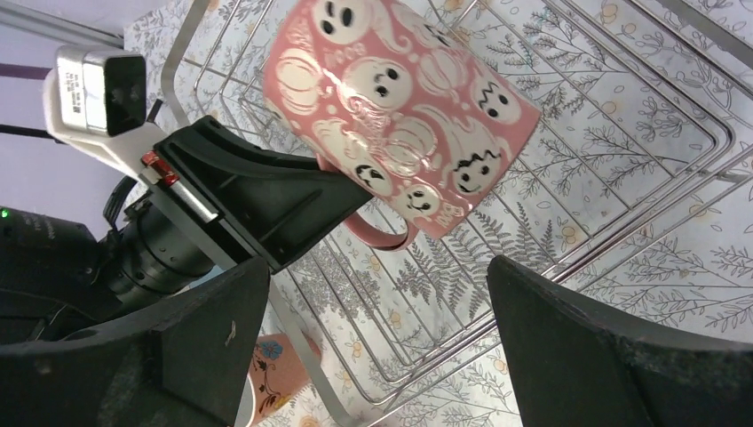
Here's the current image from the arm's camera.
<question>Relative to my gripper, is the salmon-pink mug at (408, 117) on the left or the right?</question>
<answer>right</answer>
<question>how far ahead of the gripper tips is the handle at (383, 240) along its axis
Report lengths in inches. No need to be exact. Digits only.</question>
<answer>3</answer>
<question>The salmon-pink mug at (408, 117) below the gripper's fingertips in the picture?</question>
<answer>no</answer>
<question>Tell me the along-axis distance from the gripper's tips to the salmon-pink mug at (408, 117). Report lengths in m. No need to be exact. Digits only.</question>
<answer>0.05</answer>
